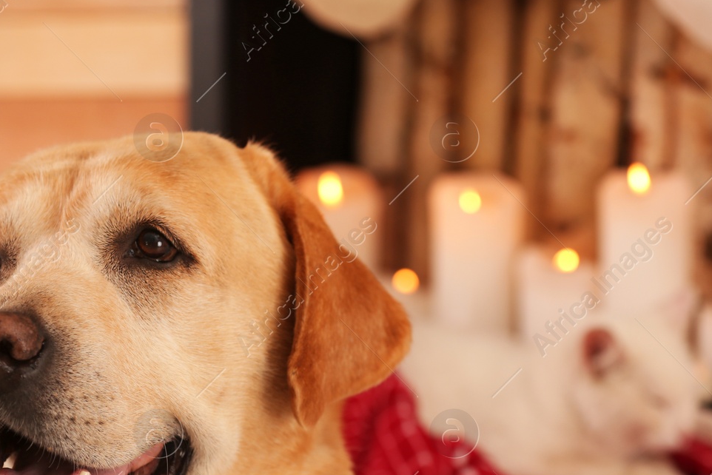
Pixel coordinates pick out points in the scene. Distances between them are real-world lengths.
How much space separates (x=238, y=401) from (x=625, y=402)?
48.3 inches

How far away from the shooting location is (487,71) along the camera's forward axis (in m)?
2.61

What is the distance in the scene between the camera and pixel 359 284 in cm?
104

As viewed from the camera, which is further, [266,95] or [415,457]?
[266,95]

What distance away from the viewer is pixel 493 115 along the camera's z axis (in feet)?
8.57

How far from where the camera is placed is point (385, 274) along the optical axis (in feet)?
8.76

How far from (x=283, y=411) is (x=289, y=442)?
4cm

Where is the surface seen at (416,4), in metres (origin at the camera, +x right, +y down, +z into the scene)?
(0.17, -0.66, 2.56)

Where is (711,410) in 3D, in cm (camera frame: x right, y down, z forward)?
(87, 42, 220)

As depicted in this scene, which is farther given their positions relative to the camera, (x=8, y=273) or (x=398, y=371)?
(x=398, y=371)

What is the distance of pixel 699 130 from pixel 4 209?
1996mm

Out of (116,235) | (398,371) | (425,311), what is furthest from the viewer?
(425,311)

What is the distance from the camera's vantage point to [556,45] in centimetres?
258

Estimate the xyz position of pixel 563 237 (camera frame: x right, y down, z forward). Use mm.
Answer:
(585, 3, 2550)

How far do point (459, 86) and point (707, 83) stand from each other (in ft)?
2.18

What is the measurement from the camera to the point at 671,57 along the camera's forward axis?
2.47 meters

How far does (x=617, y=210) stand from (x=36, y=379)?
5.74 ft

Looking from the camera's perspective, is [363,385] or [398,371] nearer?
[363,385]

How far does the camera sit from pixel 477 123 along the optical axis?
2624mm

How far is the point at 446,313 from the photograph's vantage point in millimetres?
2365

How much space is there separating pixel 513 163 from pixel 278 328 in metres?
1.74

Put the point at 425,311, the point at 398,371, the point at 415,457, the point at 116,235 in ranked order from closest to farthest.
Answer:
the point at 116,235 → the point at 415,457 → the point at 398,371 → the point at 425,311

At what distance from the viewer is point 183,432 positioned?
0.92 m
